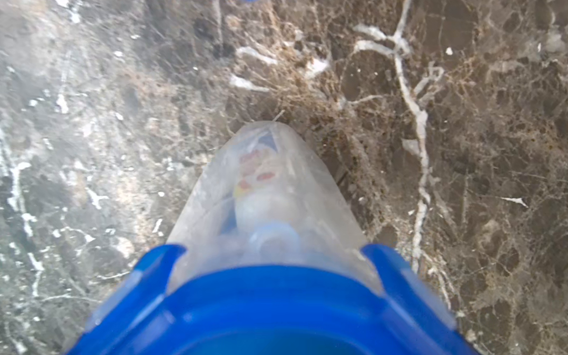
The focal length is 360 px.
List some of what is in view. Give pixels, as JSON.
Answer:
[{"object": "small packet", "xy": [258, 180]}]

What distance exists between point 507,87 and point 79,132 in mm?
258

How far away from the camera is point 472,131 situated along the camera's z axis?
224 mm

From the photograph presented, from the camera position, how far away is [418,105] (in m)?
0.218

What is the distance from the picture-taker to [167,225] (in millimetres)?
235

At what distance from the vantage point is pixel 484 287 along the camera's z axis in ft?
0.853

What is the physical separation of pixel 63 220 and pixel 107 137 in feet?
0.202

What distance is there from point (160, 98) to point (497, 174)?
213 millimetres

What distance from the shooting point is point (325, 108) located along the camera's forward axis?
0.215 metres

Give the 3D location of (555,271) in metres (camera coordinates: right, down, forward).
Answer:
(0.183, 0.058, 0.258)

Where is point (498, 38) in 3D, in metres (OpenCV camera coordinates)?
(0.123, -0.075, 0.207)

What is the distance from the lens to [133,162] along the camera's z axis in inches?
8.70

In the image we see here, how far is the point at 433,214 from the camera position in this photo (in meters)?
0.241

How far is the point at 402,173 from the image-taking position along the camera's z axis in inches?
9.09

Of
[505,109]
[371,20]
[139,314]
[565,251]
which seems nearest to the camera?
[139,314]

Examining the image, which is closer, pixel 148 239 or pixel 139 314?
pixel 139 314

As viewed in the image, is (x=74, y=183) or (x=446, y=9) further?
(x=74, y=183)

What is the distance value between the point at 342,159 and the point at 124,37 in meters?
0.145
